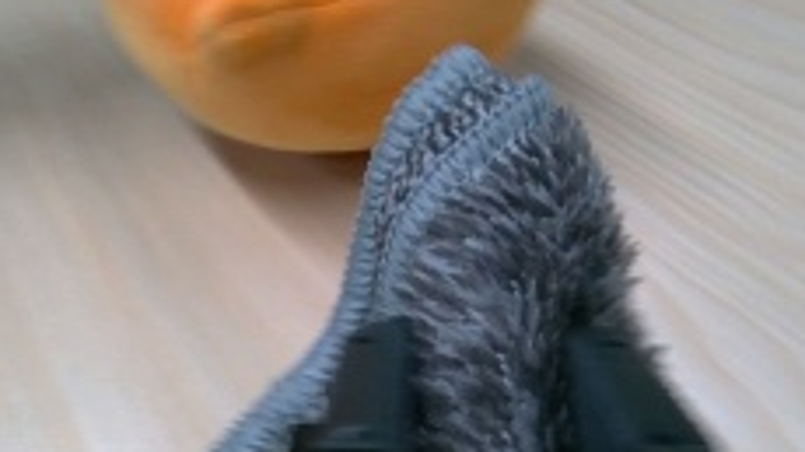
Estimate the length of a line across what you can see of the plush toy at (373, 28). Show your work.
Physical span ≈ 12.2 cm
Edge pixels: (113, 28), (523, 28)
Span in the image = 523 - 113 = 410 px
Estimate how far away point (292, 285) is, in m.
0.225
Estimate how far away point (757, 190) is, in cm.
22.7
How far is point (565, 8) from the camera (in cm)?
31.0
